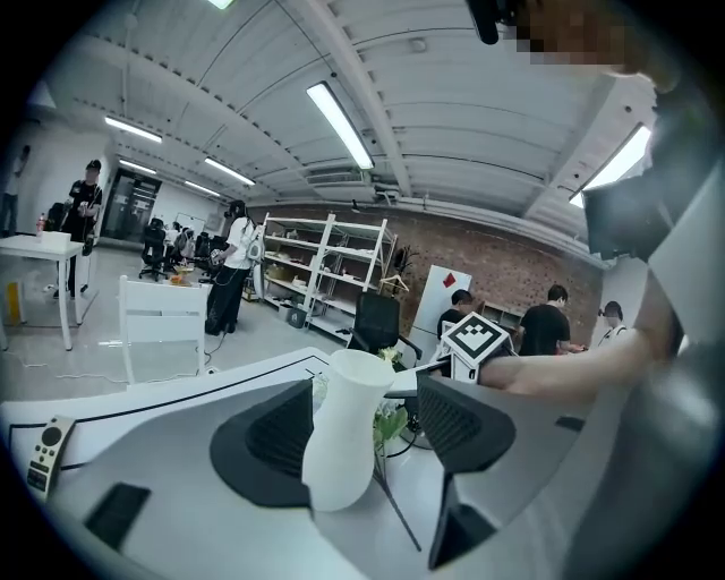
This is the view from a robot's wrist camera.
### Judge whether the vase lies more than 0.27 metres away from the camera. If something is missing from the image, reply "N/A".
No.

